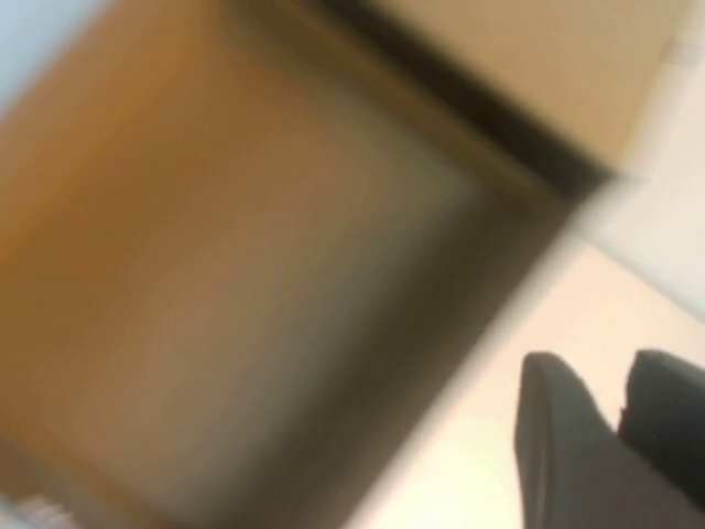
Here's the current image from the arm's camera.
**closer to camera: the spot at pixel (x=529, y=487) or the spot at pixel (x=247, y=96)?**
the spot at pixel (x=529, y=487)

**Please report the distance between the lens and the spot at pixel (x=143, y=220).**
47.1 centimetres

**For this image, determine the depth of the spot at pixel (x=235, y=93).**
48.8 centimetres

